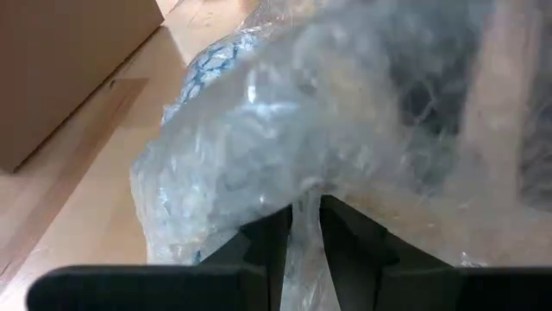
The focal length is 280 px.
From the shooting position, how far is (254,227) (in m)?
0.075

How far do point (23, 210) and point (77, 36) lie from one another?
0.525ft

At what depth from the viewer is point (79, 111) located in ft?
0.889

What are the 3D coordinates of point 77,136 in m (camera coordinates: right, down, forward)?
(-0.181, -0.019, 0.249)

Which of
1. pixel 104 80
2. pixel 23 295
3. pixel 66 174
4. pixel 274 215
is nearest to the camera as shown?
pixel 274 215

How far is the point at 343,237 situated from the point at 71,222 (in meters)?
0.204

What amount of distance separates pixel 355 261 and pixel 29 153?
291mm

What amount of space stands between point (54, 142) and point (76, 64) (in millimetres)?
76

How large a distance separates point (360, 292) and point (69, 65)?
0.309 metres

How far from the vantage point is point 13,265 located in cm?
18.1

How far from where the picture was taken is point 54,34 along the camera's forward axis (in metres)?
0.239

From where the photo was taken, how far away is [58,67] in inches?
9.72

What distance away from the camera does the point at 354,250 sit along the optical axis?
69mm

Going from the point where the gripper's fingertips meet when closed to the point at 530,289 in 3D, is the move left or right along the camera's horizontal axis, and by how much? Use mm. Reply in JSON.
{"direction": "right", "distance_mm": 22}

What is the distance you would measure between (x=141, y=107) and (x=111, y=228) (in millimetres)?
122

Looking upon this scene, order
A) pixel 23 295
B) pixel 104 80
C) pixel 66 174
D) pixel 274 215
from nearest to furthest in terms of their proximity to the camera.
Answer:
pixel 274 215, pixel 23 295, pixel 66 174, pixel 104 80

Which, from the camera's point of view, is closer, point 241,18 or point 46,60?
point 46,60

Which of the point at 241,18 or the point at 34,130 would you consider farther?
the point at 241,18

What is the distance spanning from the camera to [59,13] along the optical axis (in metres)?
0.239

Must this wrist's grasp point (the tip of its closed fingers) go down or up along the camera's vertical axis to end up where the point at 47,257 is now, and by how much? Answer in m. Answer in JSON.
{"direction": "down", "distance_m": 0.046}

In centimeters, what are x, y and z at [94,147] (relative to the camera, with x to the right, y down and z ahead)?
(-15.9, -0.9, 23.9)

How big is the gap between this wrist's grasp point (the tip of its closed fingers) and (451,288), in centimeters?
7.4

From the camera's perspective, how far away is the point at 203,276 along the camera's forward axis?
0.035 metres

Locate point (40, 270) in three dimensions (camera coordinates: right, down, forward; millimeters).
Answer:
(-151, 72, 176)

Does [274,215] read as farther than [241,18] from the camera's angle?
No

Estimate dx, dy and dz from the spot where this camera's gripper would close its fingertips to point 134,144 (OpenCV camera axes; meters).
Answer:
(-0.131, -0.030, 0.124)

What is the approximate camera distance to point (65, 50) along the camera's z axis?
250 millimetres
